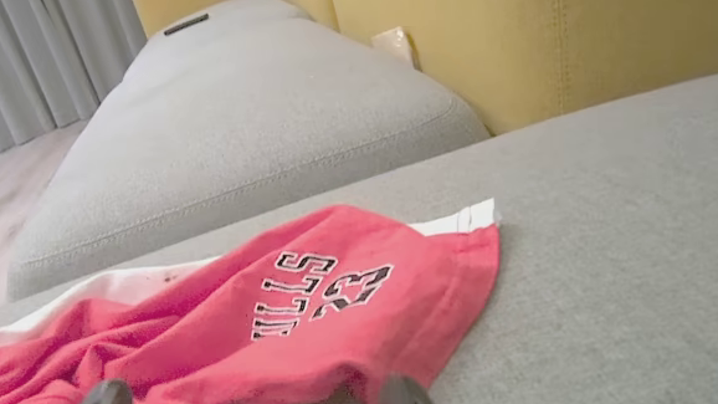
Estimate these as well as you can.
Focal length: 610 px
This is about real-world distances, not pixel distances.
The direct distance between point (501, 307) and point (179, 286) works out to 13 cm.
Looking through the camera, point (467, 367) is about 23 cm away.
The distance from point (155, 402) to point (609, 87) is 55 cm.
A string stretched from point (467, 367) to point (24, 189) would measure 267 cm.
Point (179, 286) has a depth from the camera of 26 cm.
